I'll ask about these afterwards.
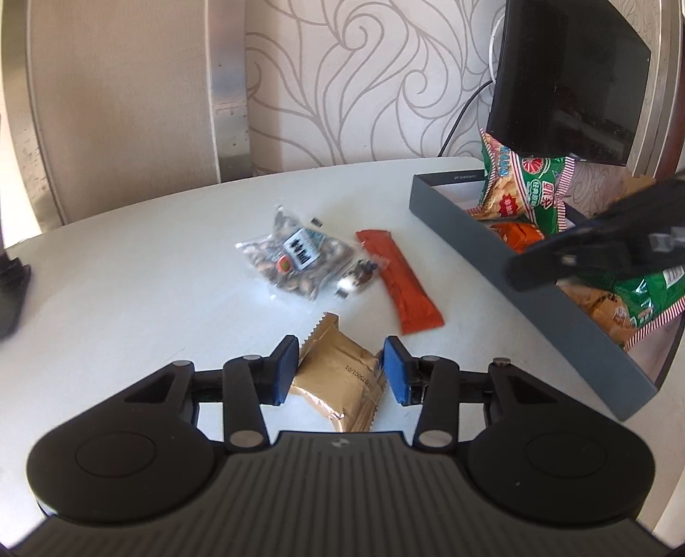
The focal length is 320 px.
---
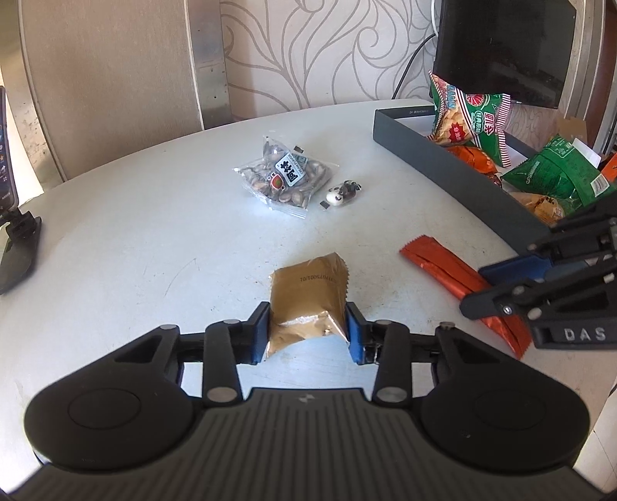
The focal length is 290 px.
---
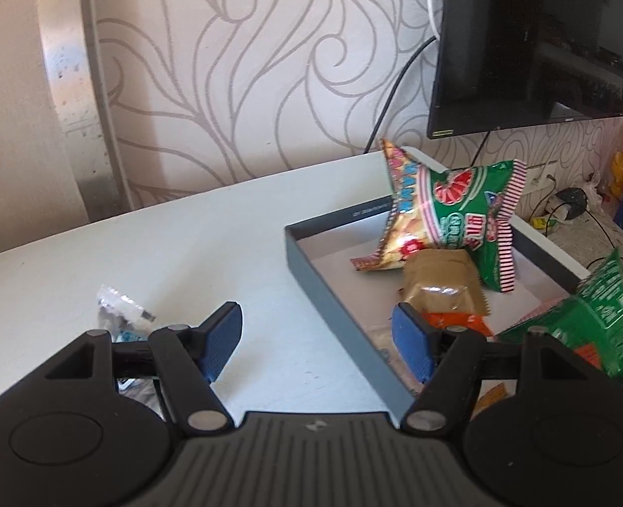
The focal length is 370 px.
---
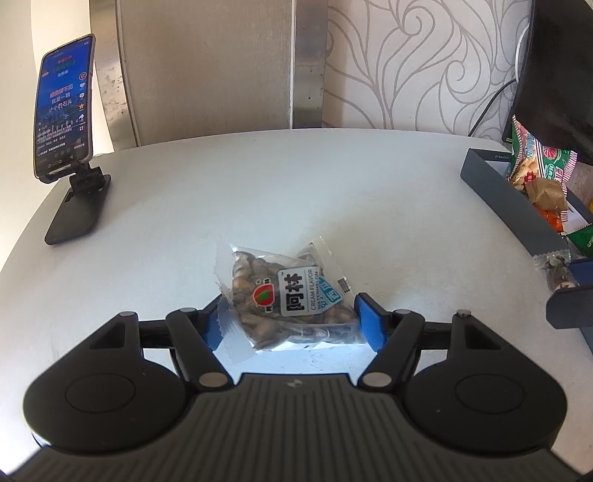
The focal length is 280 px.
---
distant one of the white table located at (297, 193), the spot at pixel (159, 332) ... The white table located at (297, 193)
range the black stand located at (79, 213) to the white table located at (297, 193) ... 9.1 inches
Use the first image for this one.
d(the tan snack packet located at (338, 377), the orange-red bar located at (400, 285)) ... 3.9 inches
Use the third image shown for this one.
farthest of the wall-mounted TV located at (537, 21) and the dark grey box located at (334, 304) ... The wall-mounted TV
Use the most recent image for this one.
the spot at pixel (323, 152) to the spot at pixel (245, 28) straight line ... 9.4 inches
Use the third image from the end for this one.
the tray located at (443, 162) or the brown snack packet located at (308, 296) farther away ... The tray
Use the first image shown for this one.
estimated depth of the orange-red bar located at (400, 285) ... 9.0 inches
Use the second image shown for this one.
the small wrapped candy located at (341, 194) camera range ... 9.4 inches
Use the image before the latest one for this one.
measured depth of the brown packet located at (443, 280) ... 8.4 inches
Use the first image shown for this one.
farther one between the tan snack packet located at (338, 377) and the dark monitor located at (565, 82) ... The dark monitor
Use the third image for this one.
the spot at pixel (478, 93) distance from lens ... 20.1 inches
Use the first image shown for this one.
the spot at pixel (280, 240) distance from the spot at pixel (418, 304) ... 4.3 inches
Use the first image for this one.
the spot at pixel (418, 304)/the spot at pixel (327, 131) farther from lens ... The spot at pixel (327, 131)
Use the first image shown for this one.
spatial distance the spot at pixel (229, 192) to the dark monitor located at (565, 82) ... 29.9 inches
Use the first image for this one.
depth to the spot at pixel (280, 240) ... 9.1 inches
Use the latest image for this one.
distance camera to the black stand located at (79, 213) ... 8.8 inches
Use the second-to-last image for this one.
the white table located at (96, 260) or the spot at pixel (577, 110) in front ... The white table located at (96, 260)
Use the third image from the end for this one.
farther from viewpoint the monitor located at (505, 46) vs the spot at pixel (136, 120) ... The monitor located at (505, 46)
